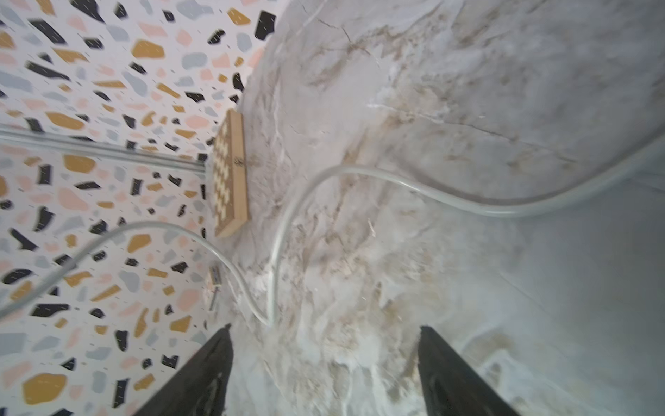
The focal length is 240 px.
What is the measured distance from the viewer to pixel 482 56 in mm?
167

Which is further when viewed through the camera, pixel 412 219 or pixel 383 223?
pixel 383 223

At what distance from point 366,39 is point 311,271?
254 millimetres

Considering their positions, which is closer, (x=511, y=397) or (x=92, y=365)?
(x=511, y=397)

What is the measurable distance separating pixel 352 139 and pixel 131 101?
0.61 meters

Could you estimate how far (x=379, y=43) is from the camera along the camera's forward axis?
238 mm

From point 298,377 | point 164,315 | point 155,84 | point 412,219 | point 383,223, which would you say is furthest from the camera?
point 164,315

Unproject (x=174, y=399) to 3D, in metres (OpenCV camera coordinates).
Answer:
(-0.041, 0.047, 0.061)

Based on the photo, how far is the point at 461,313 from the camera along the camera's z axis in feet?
0.55

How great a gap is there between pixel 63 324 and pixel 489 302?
84.1cm

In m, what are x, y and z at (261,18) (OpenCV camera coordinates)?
(-0.139, -0.342, 0.451)

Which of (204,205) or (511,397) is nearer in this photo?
(511,397)

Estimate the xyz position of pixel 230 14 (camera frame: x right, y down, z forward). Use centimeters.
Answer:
(-19.3, -33.8, 43.4)

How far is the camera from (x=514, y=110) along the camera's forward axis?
0.15 metres

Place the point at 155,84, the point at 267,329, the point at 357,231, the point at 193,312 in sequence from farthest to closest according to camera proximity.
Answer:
the point at 193,312
the point at 155,84
the point at 267,329
the point at 357,231

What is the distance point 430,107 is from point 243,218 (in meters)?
0.37

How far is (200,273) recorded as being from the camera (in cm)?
73.8

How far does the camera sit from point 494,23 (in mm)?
163

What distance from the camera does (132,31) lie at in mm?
428

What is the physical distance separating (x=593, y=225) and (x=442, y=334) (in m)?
0.11

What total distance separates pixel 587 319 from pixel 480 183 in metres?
0.08

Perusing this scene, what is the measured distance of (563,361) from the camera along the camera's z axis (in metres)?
0.13

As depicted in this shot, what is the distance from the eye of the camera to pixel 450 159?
0.18 m
